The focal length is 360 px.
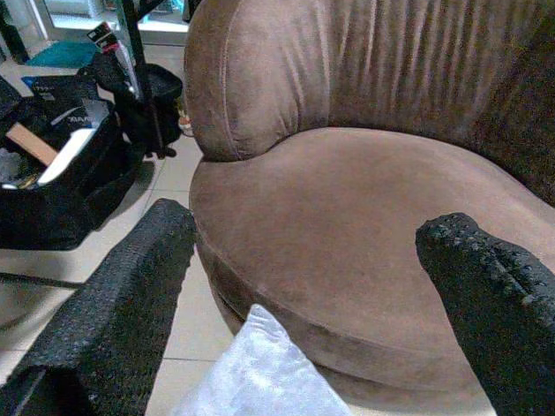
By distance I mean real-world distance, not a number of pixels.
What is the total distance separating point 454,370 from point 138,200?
1.033 metres

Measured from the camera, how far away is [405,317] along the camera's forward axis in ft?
1.644

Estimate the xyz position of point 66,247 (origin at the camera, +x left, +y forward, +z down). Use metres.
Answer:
(0.614, 1.039, 0.116)

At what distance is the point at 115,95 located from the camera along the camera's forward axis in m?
1.230

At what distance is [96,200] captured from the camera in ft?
3.466

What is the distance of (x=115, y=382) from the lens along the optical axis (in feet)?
0.204

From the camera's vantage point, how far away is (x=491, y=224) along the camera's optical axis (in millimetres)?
599

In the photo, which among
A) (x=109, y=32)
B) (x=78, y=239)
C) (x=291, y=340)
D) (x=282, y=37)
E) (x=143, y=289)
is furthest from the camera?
(x=109, y=32)

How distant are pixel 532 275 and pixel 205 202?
62.3 cm

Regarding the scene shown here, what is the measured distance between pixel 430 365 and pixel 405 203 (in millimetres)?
254

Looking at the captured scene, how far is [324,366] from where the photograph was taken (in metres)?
0.622

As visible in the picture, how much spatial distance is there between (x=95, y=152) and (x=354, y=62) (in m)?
0.786

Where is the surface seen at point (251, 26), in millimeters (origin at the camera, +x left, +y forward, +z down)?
(47, 647, -327)

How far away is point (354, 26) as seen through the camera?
0.748 m

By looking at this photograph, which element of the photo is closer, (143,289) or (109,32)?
(143,289)

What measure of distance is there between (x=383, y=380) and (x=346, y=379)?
3.04 inches

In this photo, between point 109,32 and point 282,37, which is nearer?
point 282,37

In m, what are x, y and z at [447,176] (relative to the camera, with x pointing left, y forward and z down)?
(-0.331, 0.698, -0.061)

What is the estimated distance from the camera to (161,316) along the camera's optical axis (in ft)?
0.266

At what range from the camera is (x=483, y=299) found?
0.078 meters

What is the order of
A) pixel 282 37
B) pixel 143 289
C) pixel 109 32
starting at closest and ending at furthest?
pixel 143 289, pixel 282 37, pixel 109 32

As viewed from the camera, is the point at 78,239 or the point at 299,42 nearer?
the point at 299,42

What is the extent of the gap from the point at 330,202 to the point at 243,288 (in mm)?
204
